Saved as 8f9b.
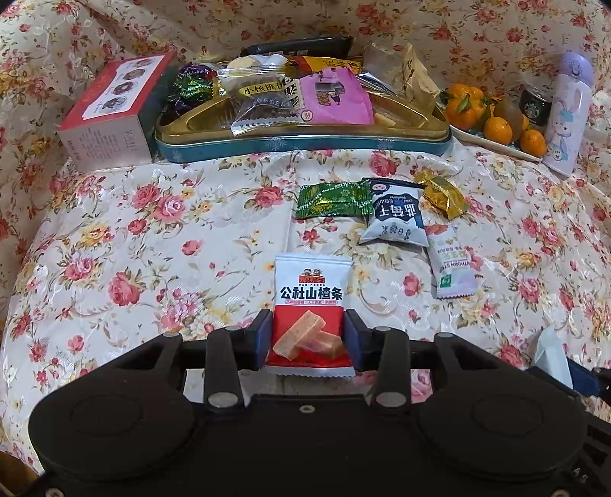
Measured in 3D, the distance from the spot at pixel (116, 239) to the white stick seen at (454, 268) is 0.250 metres.
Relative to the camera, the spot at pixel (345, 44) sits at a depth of 0.286 metres.
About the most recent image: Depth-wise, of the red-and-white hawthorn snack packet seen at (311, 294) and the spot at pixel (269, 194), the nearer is the red-and-white hawthorn snack packet seen at (311, 294).
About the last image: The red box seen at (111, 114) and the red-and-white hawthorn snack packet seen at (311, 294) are 0.229 metres apart.
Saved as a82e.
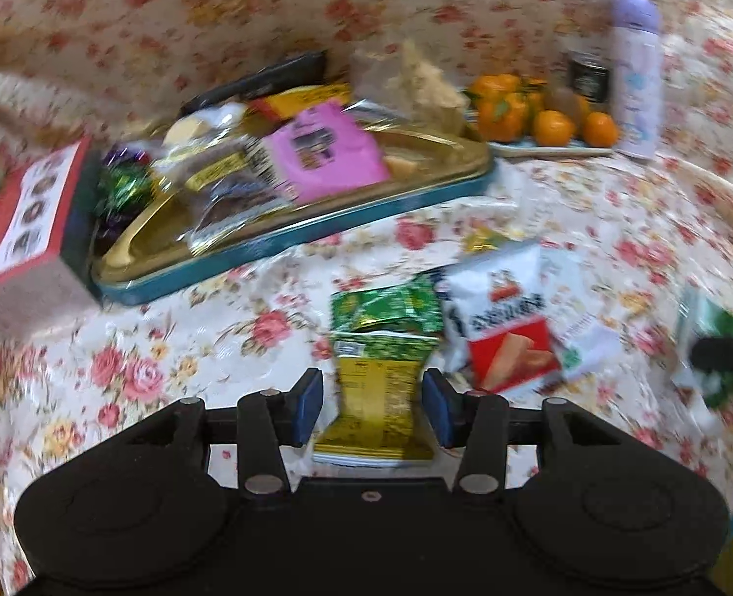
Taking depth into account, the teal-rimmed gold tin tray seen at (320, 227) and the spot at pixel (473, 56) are 0.284 metres apart.
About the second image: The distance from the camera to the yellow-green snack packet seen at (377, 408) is 0.142 metres.
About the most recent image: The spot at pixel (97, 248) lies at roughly 0.187 metres from the camera.
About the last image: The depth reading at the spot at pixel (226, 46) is 0.251 metres.
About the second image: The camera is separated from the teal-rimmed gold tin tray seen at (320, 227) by 0.210 metres.
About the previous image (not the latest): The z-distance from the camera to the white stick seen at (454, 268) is 0.178 metres.
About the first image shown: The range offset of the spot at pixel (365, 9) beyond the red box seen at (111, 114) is 0.067 metres.
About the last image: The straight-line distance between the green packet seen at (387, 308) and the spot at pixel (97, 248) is 0.187 metres.
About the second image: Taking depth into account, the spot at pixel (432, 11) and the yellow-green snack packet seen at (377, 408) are 0.342 metres apart.
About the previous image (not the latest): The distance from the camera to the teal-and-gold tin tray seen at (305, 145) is 0.231 metres.
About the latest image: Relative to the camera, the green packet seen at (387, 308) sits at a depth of 0.169 metres.
